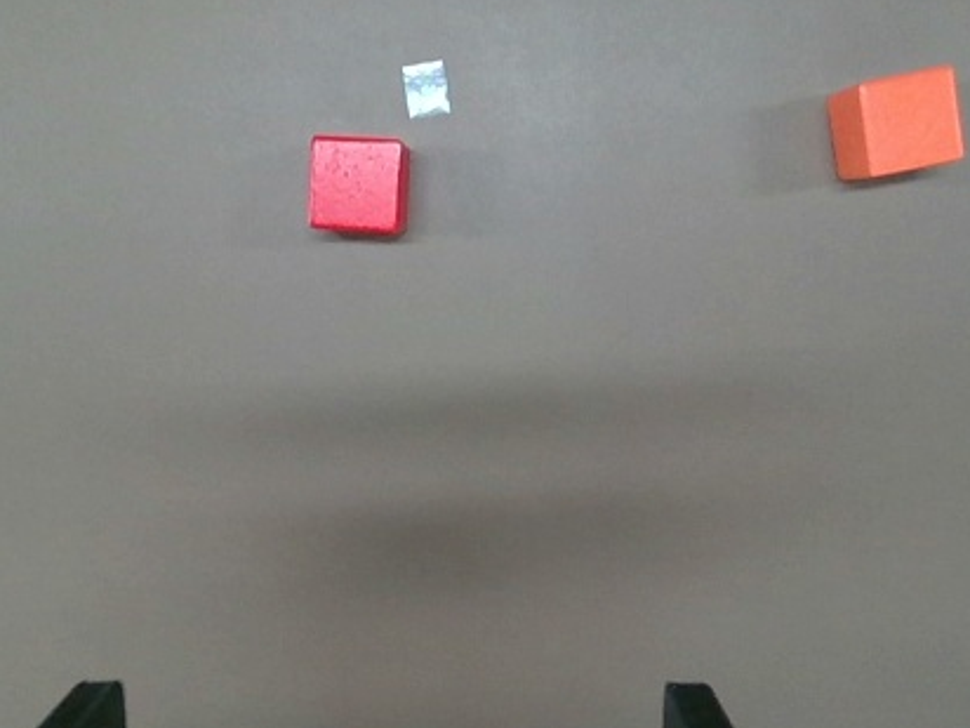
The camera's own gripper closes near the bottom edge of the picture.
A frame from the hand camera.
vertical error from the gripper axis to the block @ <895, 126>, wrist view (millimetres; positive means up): 157
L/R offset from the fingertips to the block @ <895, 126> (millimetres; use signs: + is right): 242
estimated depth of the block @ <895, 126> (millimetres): 478
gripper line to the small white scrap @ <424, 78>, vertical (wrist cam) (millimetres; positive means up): 191
